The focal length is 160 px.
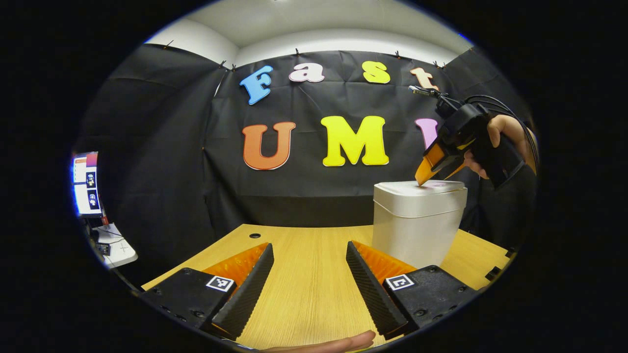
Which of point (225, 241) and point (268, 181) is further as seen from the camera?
point (268, 181)

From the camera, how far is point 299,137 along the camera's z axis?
29.18 inches

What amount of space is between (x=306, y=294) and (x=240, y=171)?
2.245 feet

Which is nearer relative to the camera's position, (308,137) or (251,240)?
(251,240)

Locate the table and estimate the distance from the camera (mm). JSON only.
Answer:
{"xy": [309, 294], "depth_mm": 267}

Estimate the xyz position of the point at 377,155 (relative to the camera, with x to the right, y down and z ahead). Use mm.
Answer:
(322, -141, 719)

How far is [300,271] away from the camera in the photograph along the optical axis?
0.36m

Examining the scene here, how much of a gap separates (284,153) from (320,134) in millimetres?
209

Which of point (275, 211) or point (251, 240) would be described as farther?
point (275, 211)

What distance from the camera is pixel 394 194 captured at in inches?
9.99

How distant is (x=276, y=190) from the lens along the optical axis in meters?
0.73

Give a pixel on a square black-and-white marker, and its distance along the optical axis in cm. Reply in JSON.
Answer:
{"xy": [219, 283], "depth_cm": 6.0}

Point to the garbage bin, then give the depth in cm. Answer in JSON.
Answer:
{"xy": [414, 230], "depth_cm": 22.4}

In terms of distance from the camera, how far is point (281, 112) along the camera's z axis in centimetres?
74.3

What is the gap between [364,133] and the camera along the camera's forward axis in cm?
72.7

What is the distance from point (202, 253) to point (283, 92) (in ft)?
3.09

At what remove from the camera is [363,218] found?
703 mm

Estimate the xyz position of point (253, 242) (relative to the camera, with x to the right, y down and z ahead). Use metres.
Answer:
(-0.225, 0.270, 0.528)

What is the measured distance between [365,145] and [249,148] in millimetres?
583

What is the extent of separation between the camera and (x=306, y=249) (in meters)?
0.49
